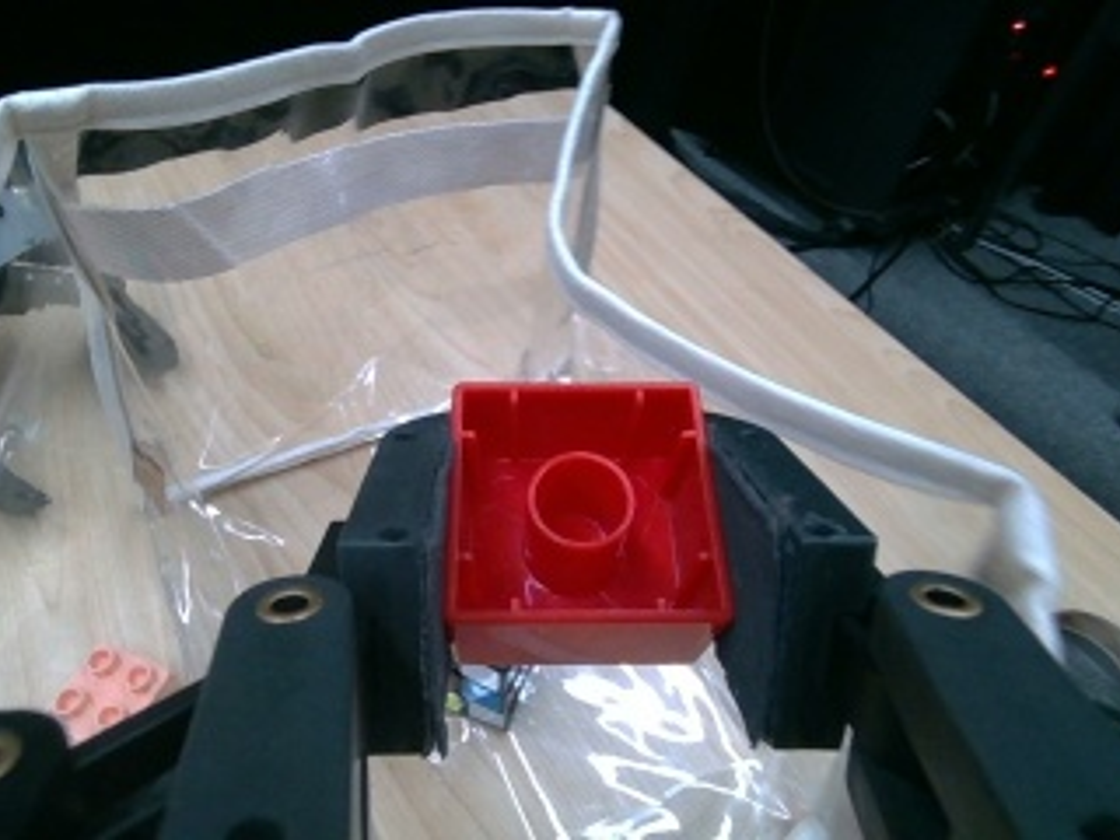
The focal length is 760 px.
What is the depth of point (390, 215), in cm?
50.0
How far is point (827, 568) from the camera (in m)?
0.073
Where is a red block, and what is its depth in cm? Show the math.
Location: (586, 575)
Opposite edges: (588, 386), (588, 663)
Span in the image = 663 - 386 = 277 px
Physical span ≈ 3.6 cm
Depth = focal length * physical span / span in the image = 760 * 3.6 / 277 = 9.9 cm
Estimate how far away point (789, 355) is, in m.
0.450
